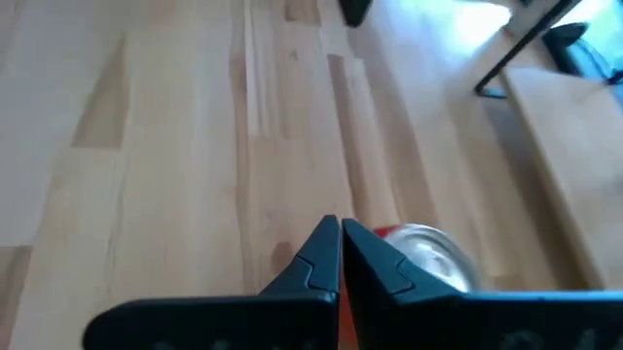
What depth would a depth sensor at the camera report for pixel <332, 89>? around 32.6 cm
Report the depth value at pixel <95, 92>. around 24.4 cm
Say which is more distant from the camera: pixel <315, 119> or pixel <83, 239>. pixel <315, 119>
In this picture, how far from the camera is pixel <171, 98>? around 26.3 cm
